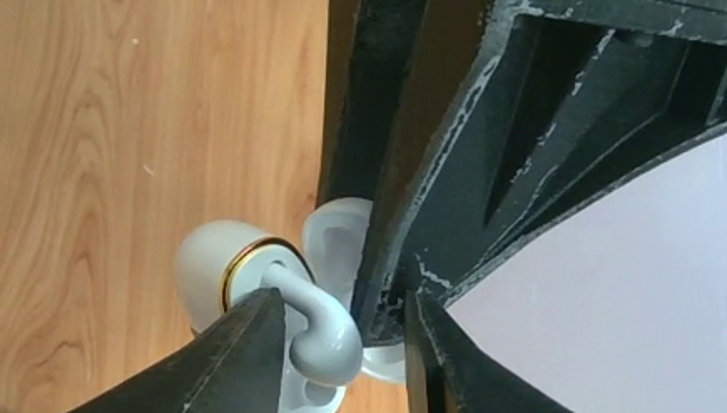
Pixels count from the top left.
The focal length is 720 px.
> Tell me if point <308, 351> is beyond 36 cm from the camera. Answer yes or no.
No
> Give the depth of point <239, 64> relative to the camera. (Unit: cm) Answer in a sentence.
As far as I can tell, point <239, 64> is 42.9 cm from the camera.
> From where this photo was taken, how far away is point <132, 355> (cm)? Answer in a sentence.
Point <132, 355> is at a depth of 35.7 cm.
